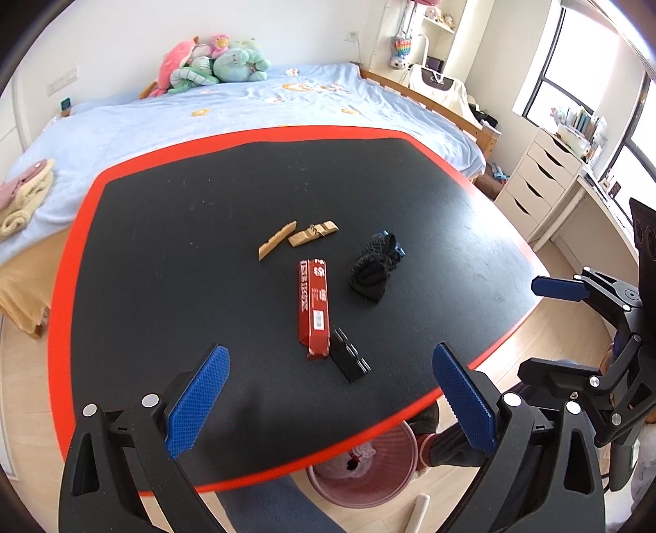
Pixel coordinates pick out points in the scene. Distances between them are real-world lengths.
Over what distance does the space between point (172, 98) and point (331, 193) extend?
104.4 cm

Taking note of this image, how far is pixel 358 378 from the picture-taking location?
0.188 m

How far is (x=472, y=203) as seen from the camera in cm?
39.9

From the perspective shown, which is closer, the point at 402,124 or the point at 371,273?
the point at 371,273

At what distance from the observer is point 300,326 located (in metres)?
0.207

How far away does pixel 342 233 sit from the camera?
0.287m

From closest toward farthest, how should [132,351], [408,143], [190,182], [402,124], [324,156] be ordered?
[132,351] → [190,182] → [324,156] → [408,143] → [402,124]

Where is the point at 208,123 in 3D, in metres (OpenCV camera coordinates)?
(-0.353, -0.444, 0.566)

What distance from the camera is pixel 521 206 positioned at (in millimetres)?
1185

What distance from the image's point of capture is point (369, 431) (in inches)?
6.64

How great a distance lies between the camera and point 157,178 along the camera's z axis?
0.297 meters

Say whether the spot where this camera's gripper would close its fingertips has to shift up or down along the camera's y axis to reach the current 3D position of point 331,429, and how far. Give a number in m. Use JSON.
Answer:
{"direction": "down", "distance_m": 0.080}

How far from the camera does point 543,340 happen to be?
0.839 metres

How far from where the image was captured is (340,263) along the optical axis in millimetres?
261

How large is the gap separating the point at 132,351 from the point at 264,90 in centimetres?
109.0

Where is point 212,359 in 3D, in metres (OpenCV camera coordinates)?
(-0.051, 0.035, 0.095)

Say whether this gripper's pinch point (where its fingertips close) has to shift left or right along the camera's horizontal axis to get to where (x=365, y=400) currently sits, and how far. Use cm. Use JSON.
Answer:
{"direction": "right", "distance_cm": 2.7}

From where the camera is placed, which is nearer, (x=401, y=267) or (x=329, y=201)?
(x=401, y=267)

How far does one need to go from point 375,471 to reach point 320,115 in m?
1.005

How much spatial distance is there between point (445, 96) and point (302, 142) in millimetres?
1514

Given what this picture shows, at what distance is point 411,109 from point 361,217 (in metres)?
0.983

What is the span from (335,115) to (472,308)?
0.753m

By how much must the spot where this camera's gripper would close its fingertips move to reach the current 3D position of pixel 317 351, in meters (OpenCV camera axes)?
(-0.010, 0.022, 0.058)

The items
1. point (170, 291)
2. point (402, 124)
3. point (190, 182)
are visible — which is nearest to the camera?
point (170, 291)

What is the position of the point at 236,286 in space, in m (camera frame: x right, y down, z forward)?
(-0.088, 0.009, 0.223)

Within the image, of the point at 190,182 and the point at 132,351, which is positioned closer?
the point at 132,351

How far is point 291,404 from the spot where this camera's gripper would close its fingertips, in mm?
80
